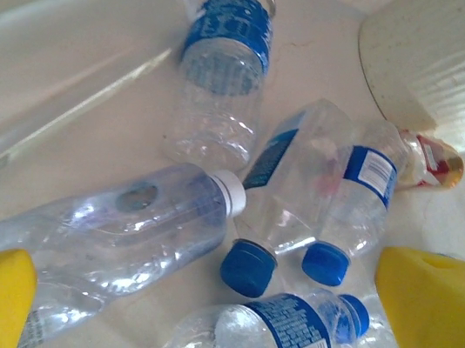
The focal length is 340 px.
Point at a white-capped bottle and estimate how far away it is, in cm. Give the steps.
Position in the image: (120, 226)
Edge pixels: (60, 200), (99, 310)
Span in the image = √((99 − 60)² + (310 − 200)²) = 117 px
Real span ≈ 5.1 cm
Distance = focal length × real span ÷ span in the image = 340 × 5.1 ÷ 117 = 14.8 cm
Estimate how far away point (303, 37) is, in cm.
37.9
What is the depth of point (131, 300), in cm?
19.6
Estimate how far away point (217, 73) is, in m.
0.212
